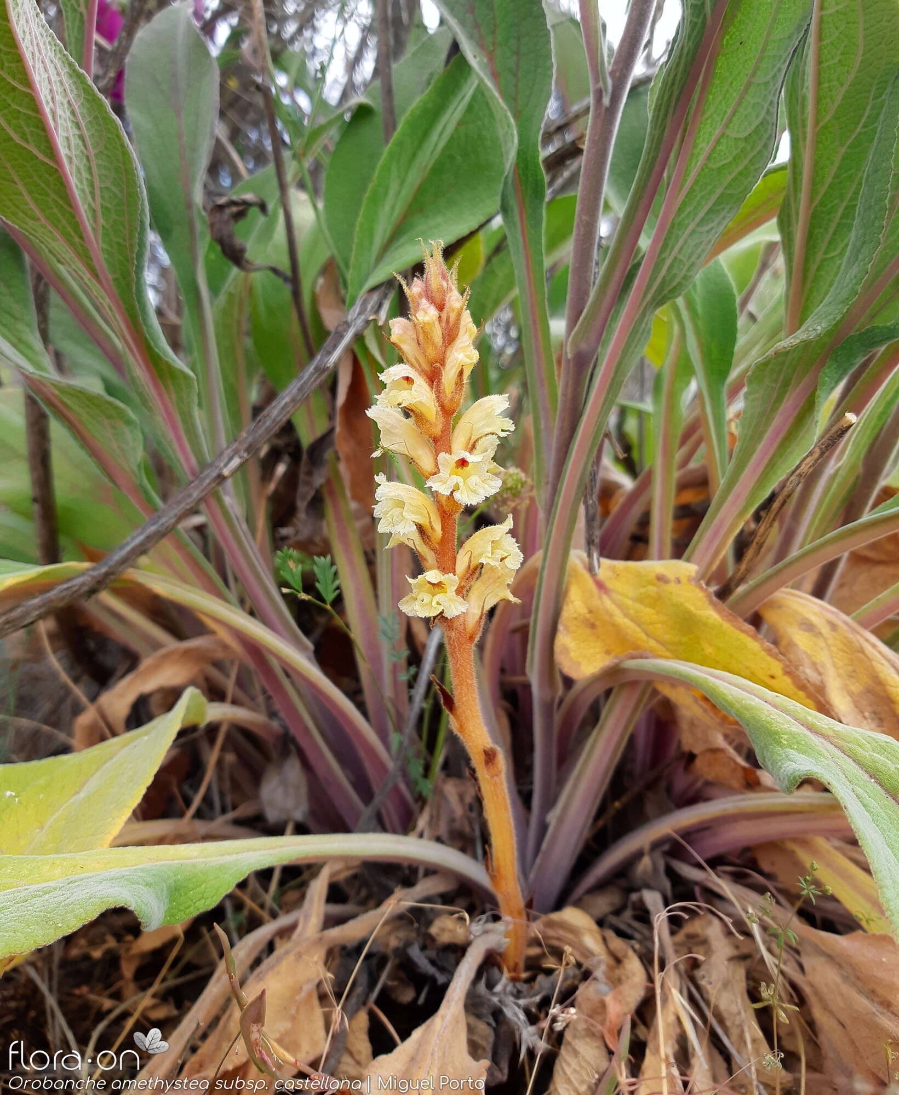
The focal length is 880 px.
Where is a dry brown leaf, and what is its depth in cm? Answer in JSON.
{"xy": [282, 998], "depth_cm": 23.8}
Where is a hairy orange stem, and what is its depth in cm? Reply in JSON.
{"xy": [482, 739], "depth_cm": 20.7}
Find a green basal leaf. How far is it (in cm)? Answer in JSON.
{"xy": [371, 140], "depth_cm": 32.4}
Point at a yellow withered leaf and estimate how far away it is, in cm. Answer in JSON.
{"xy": [661, 626], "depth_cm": 25.0}
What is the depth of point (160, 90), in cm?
30.1
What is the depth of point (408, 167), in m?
0.281
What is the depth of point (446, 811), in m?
0.293
